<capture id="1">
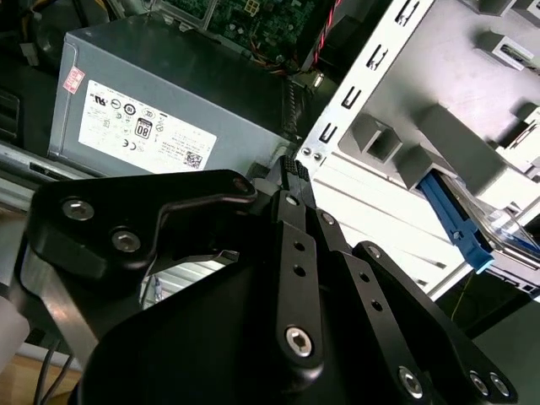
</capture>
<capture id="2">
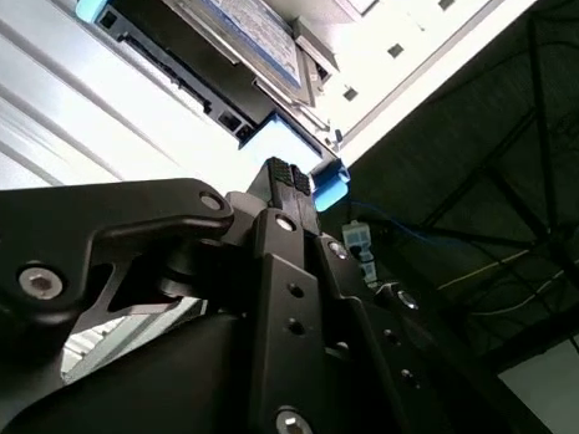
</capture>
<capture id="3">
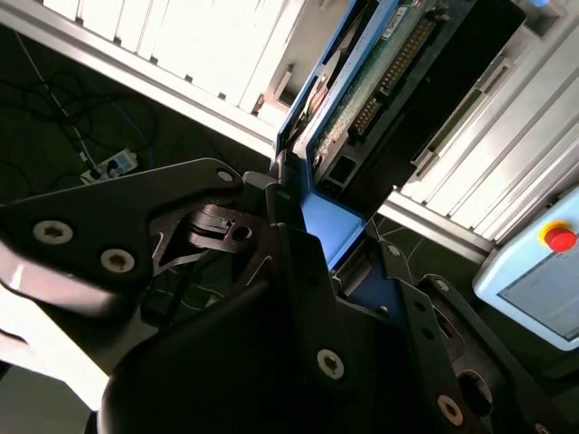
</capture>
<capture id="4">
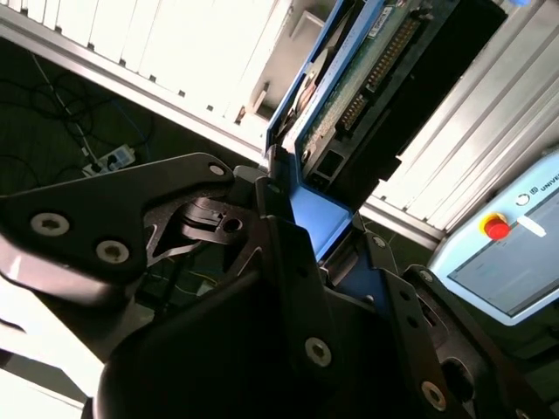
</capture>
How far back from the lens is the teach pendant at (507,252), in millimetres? roughly 515 millimetres
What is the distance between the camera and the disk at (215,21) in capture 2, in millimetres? roughly 185 millimetres
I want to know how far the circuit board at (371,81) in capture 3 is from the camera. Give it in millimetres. roughly 123 millimetres
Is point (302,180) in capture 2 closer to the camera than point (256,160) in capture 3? yes
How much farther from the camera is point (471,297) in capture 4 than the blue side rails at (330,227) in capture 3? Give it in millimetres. 437 millimetres
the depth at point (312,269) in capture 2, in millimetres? roughly 124 millimetres
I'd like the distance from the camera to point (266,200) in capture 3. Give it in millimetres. roughly 112 millimetres
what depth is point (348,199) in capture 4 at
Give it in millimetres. roughly 131 millimetres
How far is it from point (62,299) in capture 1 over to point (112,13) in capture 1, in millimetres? roughly 286 millimetres
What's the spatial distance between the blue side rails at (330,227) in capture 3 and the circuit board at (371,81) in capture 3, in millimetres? roughly 53 millimetres
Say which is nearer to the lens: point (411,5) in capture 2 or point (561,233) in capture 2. point (411,5) in capture 2
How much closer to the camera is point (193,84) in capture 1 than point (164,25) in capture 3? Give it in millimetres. 164 millimetres
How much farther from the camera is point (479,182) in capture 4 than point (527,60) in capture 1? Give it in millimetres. 209 millimetres
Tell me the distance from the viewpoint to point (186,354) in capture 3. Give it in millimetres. roughly 63 millimetres
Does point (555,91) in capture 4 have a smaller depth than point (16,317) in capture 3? no
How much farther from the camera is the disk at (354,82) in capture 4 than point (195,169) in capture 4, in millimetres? roughly 22 millimetres
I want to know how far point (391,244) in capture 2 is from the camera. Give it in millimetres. roughly 1426 millimetres
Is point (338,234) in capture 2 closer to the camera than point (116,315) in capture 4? no
